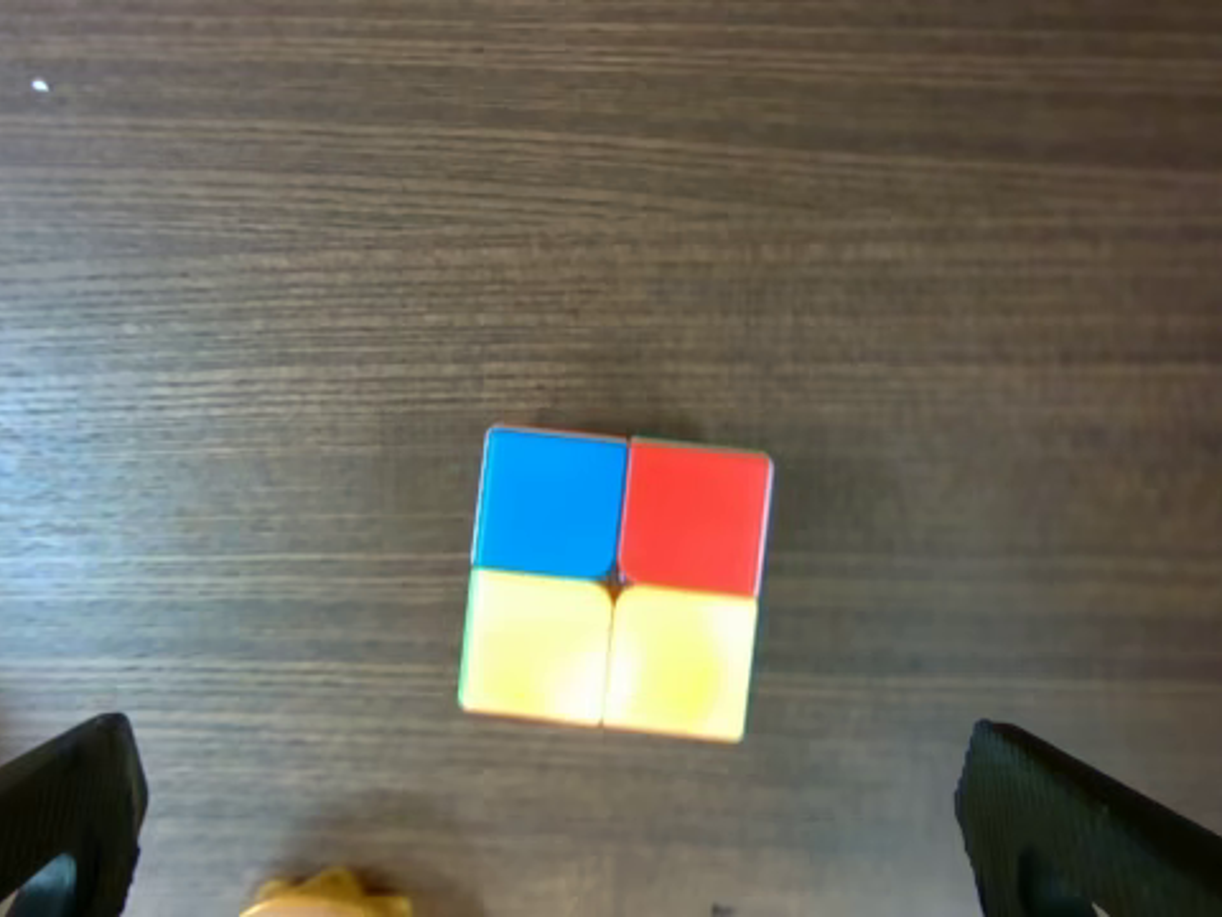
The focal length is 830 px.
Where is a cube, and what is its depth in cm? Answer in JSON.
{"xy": [681, 632], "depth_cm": 14.5}
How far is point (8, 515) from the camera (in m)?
0.199
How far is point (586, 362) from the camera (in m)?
0.196
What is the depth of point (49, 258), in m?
0.200
